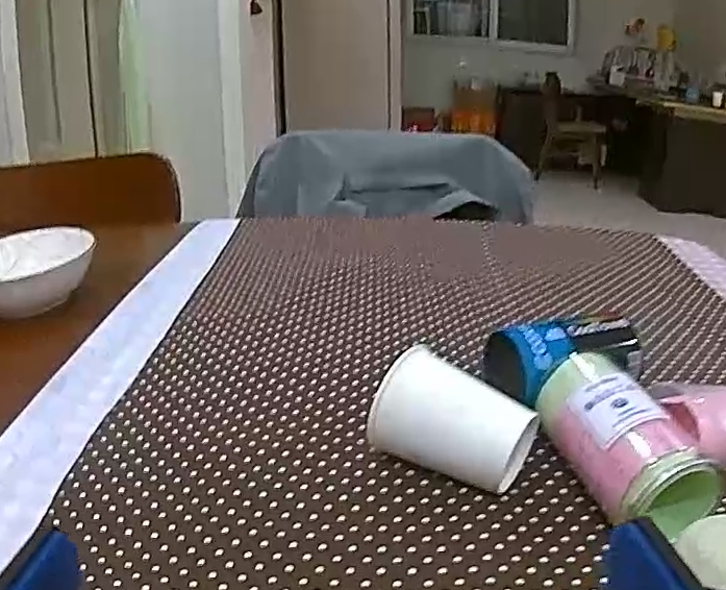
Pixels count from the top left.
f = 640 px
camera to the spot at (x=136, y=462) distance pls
16in

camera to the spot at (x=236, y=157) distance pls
98in

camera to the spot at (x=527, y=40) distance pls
190in

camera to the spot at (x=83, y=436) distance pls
17in

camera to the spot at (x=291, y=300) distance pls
25in

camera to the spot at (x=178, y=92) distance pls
92in

